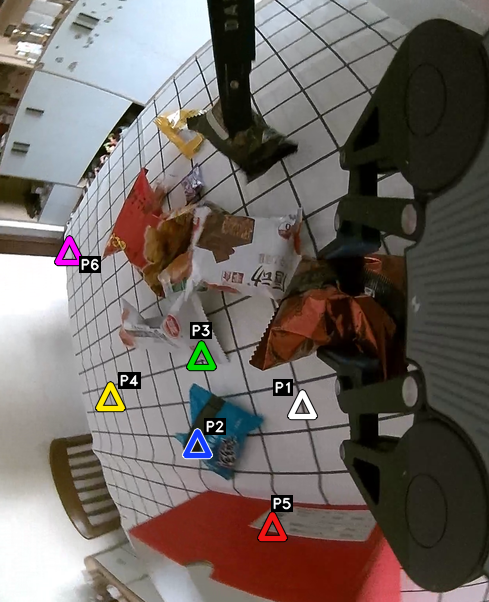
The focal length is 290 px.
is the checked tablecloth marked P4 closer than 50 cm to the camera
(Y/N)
Y
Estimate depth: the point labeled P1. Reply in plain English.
The point labeled P1 is at a depth of 20.6 cm.
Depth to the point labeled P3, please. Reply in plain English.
Looking through the camera, the point labeled P3 is about 25.5 cm away.
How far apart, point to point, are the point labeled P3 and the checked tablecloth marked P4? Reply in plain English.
The point labeled P3 and the checked tablecloth marked P4 sit about 24.9 cm from each other.
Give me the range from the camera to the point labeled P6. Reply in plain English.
From where the picture was taken, the point labeled P6 is about 53.7 cm away.
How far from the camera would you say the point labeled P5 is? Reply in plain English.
The distance from the camera to the point labeled P5 comes out to 17.4 cm.
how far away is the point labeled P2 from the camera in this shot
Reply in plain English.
In camera coordinates, the point labeled P2 has a depth of 22.3 cm.
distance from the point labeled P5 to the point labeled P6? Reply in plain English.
The distance separating the point labeled P5 and the point labeled P6 is roughly 60.4 cm.
